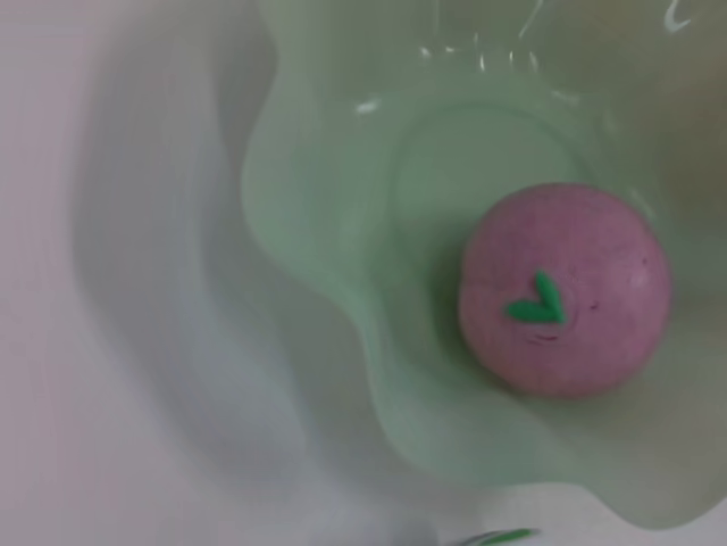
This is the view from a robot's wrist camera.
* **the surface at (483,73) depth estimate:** 279 mm
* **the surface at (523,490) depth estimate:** 233 mm
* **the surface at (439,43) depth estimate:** 269 mm
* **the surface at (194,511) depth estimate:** 202 mm
